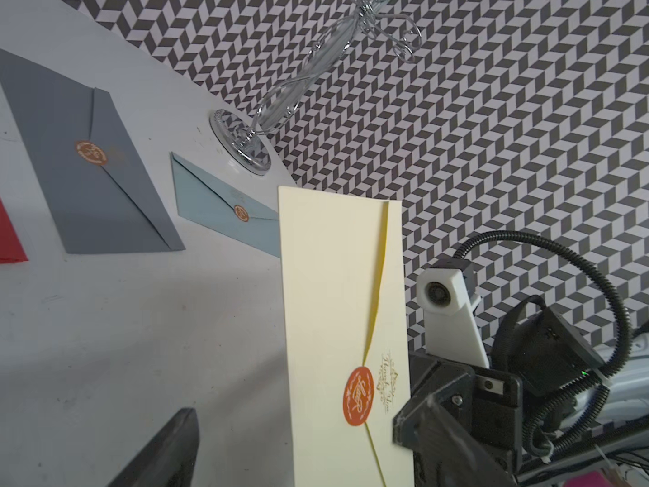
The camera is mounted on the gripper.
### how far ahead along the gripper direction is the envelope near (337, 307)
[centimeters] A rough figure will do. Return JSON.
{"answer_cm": 7}

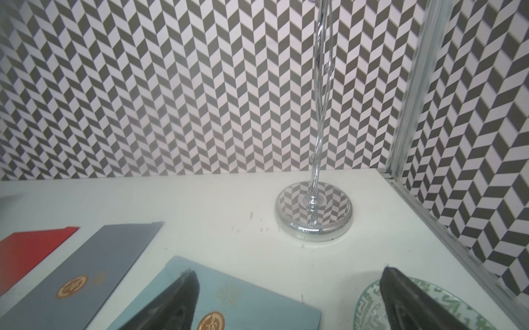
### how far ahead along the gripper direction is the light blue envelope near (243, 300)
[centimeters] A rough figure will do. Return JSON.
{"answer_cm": 7}

